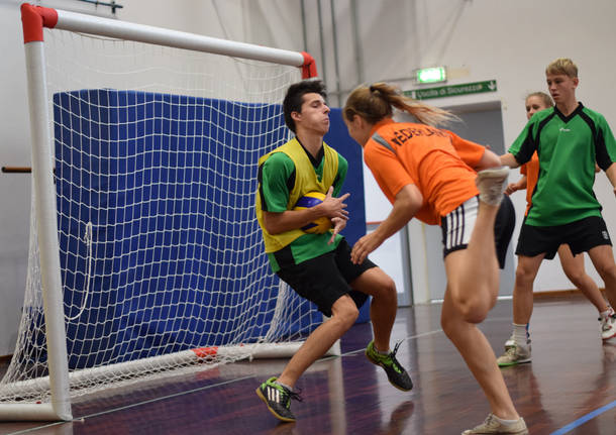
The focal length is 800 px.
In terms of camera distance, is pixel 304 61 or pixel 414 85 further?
pixel 414 85

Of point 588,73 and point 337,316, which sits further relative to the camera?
point 588,73

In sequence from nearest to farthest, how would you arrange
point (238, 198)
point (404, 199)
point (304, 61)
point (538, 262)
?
point (404, 199) → point (538, 262) → point (304, 61) → point (238, 198)

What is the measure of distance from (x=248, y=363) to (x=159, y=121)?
1996 millimetres

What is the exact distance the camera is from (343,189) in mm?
7762

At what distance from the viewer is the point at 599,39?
374 inches

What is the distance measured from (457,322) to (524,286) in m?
1.98

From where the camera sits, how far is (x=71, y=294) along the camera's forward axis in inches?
227

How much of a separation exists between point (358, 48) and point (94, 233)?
5666 millimetres

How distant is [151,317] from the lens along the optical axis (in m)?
6.04

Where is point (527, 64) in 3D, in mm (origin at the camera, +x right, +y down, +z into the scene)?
(2689, -1879, 9758)

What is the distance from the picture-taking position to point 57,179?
5734 mm

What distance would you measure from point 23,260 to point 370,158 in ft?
17.3

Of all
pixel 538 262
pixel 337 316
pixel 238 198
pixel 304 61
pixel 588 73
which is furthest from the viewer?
pixel 588 73

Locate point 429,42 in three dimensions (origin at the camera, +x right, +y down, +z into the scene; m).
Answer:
(1.54, -2.21, 10.09)

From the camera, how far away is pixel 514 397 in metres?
3.63

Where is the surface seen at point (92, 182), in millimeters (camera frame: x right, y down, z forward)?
(-1566, -257, 5789)

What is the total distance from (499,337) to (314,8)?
612cm

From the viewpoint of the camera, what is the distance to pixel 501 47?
32.3 feet

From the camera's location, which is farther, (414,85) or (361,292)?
(414,85)

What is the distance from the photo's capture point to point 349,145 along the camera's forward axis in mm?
7941

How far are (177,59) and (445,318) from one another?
620 centimetres

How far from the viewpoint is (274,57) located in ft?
17.6
